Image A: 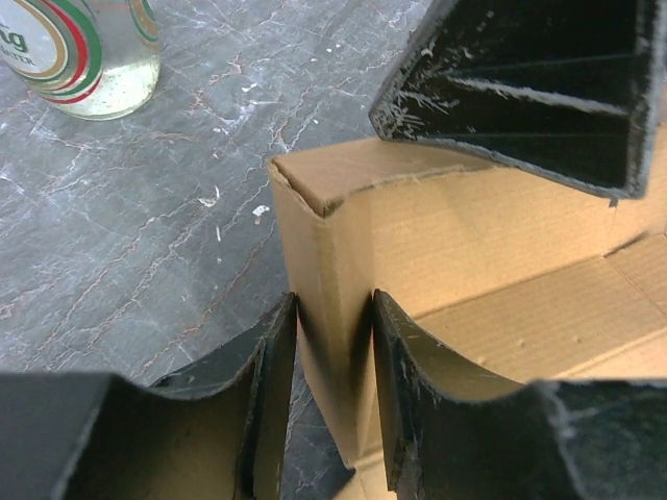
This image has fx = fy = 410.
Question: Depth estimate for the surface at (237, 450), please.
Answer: 6.7 cm

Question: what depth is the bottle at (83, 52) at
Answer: 15.8 cm

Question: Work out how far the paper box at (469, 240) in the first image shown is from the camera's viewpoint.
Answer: 17.1 cm

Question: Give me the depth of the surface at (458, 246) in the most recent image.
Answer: 17.0 cm

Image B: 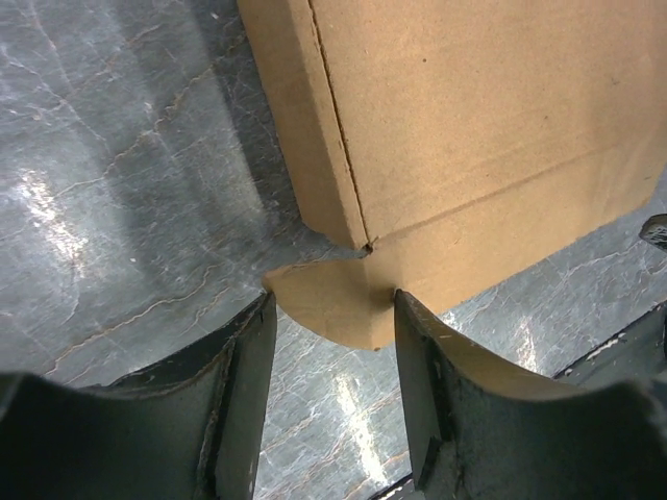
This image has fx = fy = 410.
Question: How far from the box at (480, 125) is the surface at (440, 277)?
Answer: 5.6 cm

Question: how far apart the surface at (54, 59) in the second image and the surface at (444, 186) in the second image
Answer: 13.1 cm

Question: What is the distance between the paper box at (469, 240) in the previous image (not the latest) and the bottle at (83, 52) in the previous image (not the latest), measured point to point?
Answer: 17.1 cm

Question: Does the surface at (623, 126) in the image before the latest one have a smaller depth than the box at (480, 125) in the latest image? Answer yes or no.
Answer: yes

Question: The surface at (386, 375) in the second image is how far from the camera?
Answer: 21.6 cm

